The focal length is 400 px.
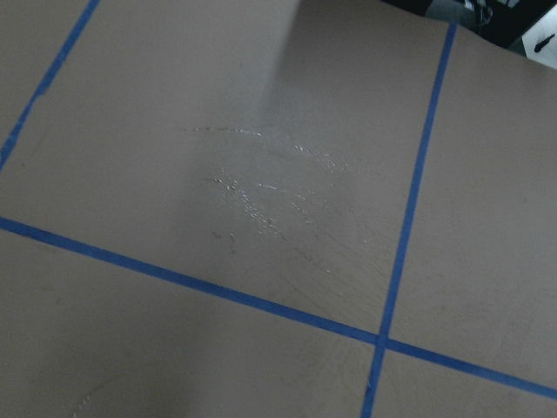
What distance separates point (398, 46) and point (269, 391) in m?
0.41

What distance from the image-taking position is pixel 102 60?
42.1 centimetres

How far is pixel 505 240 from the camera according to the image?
0.44m

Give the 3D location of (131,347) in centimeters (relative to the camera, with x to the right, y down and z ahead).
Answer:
(-13.0, 12.3, 35.4)

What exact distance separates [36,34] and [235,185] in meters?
0.26

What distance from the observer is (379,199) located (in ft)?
1.42

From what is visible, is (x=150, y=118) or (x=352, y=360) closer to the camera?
(x=352, y=360)

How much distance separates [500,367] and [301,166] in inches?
11.31

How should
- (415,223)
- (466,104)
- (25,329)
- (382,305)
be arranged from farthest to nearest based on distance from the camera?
(466,104) → (415,223) → (382,305) → (25,329)

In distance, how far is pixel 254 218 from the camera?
0.40 m

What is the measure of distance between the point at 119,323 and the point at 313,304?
17.9cm

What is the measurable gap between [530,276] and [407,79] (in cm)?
26.1

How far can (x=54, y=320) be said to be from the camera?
349mm

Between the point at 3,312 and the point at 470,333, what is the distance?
0.44 meters

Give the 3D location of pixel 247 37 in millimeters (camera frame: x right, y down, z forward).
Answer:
(-36, -194, 458)

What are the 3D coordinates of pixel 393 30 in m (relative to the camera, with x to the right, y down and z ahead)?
(0.141, -0.219, 0.496)

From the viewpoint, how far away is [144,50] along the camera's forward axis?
0.43 meters

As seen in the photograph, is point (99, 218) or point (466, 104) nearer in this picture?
point (99, 218)

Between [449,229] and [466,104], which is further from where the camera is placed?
[466,104]

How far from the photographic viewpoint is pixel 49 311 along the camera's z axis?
1.150ft

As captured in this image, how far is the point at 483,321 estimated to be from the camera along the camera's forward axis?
16.35 inches

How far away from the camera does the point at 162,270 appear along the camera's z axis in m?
0.38

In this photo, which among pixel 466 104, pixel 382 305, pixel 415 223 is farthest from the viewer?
pixel 466 104
